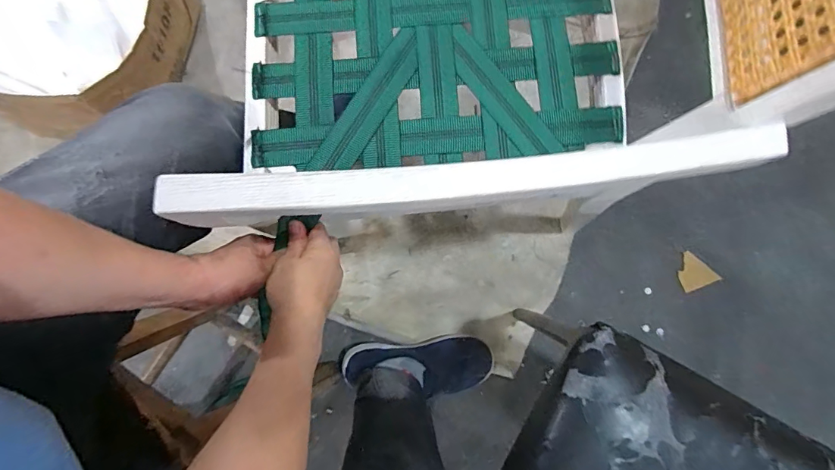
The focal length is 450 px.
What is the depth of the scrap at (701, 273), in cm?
92.5
